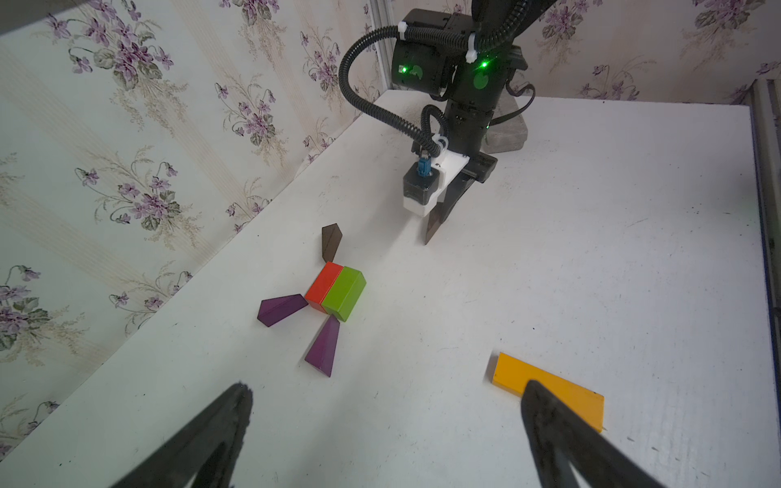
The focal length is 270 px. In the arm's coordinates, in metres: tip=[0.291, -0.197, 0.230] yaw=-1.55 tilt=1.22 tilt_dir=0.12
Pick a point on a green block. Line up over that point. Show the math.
Green block: at (343, 295)
Going straight down, the gripper lands at: (446, 463)
Offset right in the image ≈ -0.106 m
Offset up in the image ≈ 0.162 m
Image right, in the arm's axes = (cos(yaw), sin(yaw)) = (cos(-1.55), sin(-1.55)) = (0.021, -1.000)
Image up, in the arm's axes = (-sin(yaw), cos(yaw)) = (1.000, 0.021)
Move = offset right × image right + offset up × image up = -0.106 × (0.021, -1.000) + 0.162 × (1.000, 0.021) = (0.160, 0.109) m
Target = tip + move = (0.291, -0.197) + (0.160, 0.109) = (0.451, -0.088) m
Length of the move = √(0.160² + 0.109²) = 0.194 m
Lined up to begin with (within 0.02 m)? 0.194 ≥ 0.02, so no
